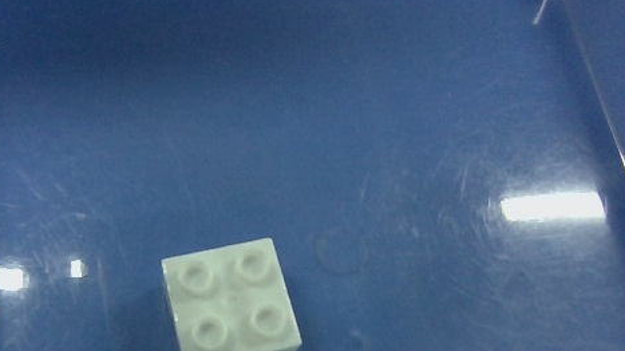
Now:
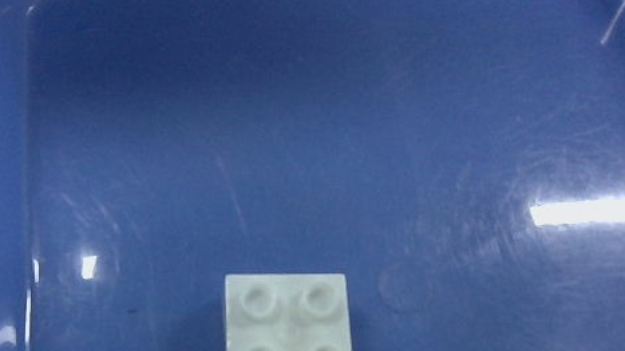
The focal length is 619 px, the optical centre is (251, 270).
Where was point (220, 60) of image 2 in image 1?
[167, 43]
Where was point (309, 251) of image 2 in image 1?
[253, 220]
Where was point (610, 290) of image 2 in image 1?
[534, 251]
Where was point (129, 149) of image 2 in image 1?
[81, 127]
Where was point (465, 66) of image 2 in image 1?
[400, 45]
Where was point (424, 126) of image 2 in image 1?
[362, 102]
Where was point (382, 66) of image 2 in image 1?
[322, 46]
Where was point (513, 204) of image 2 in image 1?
[444, 174]
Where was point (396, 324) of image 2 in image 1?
[334, 286]
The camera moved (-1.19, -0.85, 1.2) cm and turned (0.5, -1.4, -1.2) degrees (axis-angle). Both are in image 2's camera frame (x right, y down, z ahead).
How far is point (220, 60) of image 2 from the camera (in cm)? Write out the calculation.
Same point in image 1: (167, 43)
Lens distortion: small
With the camera's turn undone = (167, 43) rotated by (-0.5, 1.4, 1.2) degrees = (187, 48)
Shift in x = 187 − 220 = -33 px
Pixels from centre = 187 − 251 = -64 px
Depth = (focal length × move right − pixels from centre × move ahead) / shift = (619 × (-1.19) − (-64) × 1.2) / (-33) = (-736.61 − (-76.8)) / (-33) = -659.81 / (-33) = 20.0 cm
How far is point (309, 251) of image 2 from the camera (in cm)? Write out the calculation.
Same point in image 1: (253, 220)
Lens distortion: small
With the camera's turn undone = (253, 220) rotated by (-0.5, 1.4, 1.2) degrees = (269, 226)
Shift in x = 269 − 309 = -40 px
Pixels from centre = 269 − 251 = 18 px
Depth = (focal length × move right − pixels from centre × move ahead) / shift = (619 × (-1.19) − 18 × 1.2) / (-40) = (-736.61 − 21.6) / (-40) = -758.21 / (-40) = 19.0 cm
